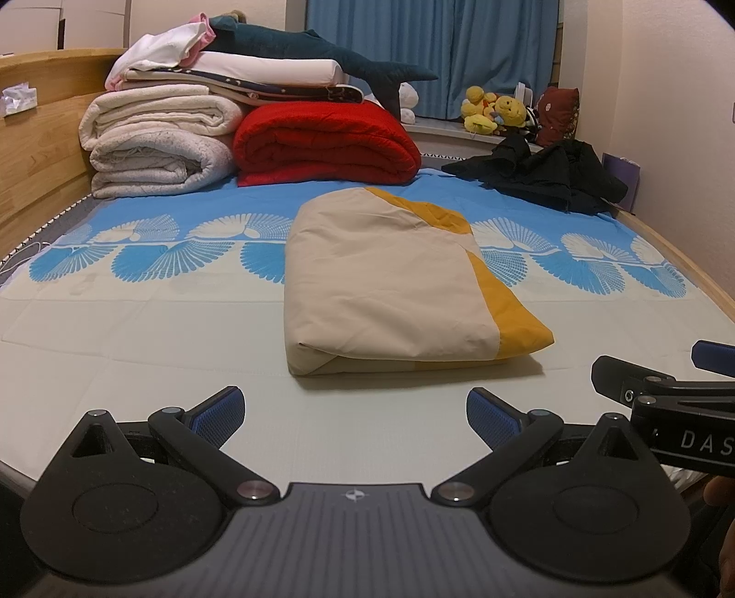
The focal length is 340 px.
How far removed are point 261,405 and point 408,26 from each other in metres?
2.26

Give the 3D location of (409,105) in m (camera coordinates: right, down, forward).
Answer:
(0.234, -0.943, 1.391)

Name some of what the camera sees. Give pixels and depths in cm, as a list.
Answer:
- bed (138, 331): 42.3 cm
- red blanket (326, 143): 92.4 cm
- dark plush shark (322, 51): 92.9 cm
- folded garment (391, 290): 39.1 cm

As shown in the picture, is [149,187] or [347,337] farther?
[149,187]

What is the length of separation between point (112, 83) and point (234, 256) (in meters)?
0.97

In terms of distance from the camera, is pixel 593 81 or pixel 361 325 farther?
pixel 593 81

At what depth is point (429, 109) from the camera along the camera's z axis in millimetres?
1901

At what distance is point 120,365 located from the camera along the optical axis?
0.37 m

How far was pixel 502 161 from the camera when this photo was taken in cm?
114.0

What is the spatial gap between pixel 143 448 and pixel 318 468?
0.23m

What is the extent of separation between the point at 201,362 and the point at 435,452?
0.950ft

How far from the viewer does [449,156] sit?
143.5 centimetres

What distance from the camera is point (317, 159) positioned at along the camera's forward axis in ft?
3.18

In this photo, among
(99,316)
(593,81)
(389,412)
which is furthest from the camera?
(593,81)

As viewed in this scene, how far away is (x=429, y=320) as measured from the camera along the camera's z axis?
0.36 meters

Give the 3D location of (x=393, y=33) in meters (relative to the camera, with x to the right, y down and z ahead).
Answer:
(0.210, -1.692, 1.609)

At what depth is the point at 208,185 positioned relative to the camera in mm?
1003

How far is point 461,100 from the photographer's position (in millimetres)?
1840
